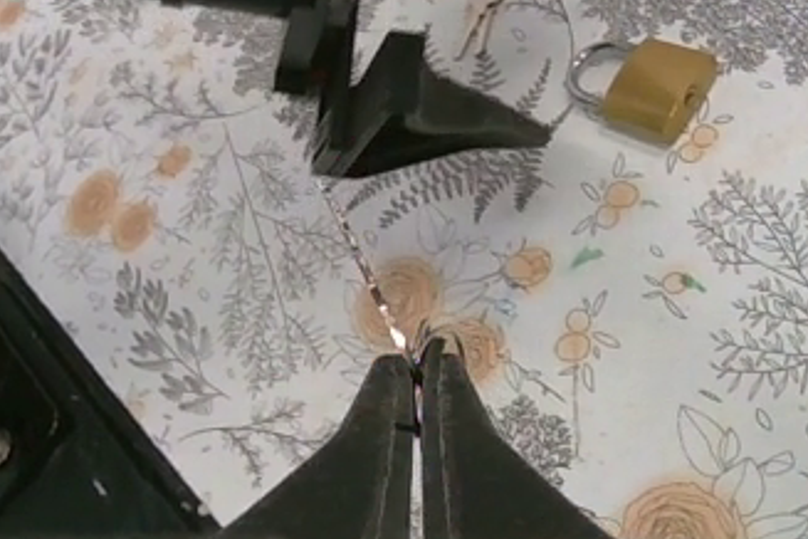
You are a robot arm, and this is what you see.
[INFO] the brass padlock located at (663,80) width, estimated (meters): 0.037
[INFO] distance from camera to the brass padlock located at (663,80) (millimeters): 358
